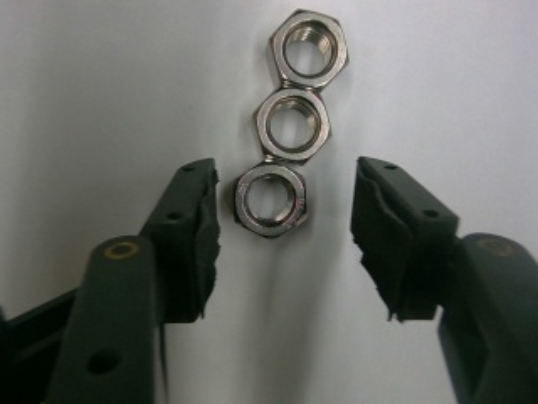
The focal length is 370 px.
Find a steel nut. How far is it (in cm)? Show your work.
Position in the image: (269, 228)
Endpoints: (269, 164), (269, 238)
Apparent span = 238 - 164 = 74 px
Real span: about 2.2 cm
Depth = focal length * real span / apparent span = 370 * 2.2 / 74 = 11.0 cm
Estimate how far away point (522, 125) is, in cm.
12.3
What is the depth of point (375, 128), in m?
0.120
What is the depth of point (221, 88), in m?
0.116
